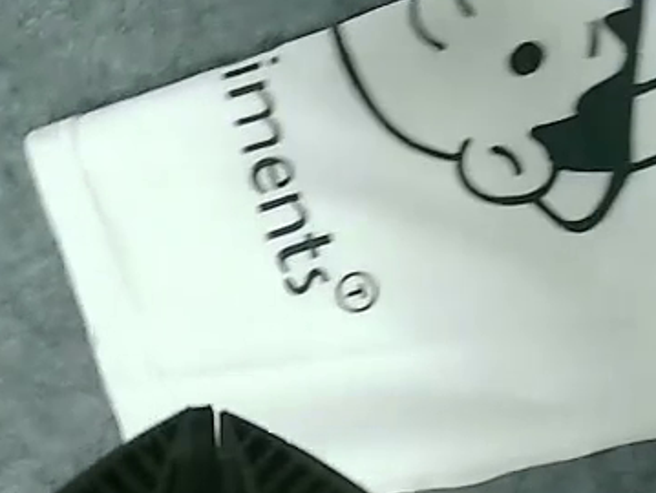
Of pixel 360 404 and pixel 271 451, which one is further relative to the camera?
pixel 360 404

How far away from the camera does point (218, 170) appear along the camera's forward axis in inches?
9.50

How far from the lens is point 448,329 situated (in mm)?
242

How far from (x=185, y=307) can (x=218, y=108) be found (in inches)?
2.34

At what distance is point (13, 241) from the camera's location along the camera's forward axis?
0.259 meters

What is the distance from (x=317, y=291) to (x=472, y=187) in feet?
0.173

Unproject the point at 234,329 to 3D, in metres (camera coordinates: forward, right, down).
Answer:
(0.245, -0.028, 0.025)

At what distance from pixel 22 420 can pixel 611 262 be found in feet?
0.607

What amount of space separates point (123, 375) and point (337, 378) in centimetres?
6.5

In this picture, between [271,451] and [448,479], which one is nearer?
[271,451]

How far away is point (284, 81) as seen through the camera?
238mm

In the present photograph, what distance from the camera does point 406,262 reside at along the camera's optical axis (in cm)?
24.1

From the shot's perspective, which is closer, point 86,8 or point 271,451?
point 271,451

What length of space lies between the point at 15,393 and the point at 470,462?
0.472 ft

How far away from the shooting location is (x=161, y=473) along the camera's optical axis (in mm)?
114

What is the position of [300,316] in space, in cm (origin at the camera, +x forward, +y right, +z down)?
(24.3, -0.8, 2.1)

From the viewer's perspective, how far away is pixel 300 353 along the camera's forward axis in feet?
0.800

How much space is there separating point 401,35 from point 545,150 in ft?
0.167

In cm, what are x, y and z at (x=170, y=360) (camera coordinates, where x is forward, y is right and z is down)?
(24.7, -4.7, 3.5)

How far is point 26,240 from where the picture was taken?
0.258m

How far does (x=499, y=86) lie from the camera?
23.6 cm
